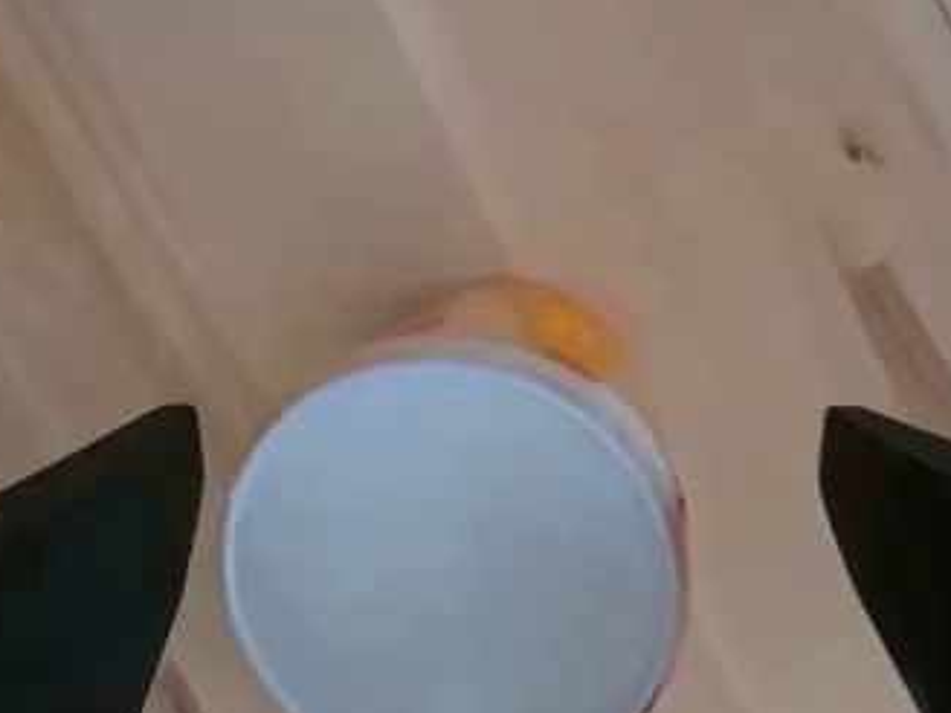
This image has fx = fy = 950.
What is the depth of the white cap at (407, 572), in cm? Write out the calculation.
Actual size ≈ 4.4 cm
Opposite edges: (227, 572), (679, 572)
Apparent size = 679 − 227 = 452 px
Distance = focal length × actual size / apparent size = 950 × 4.4 / 452 = 9.2 cm
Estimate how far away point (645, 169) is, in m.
0.14
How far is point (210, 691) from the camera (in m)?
0.17
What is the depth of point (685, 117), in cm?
14.2
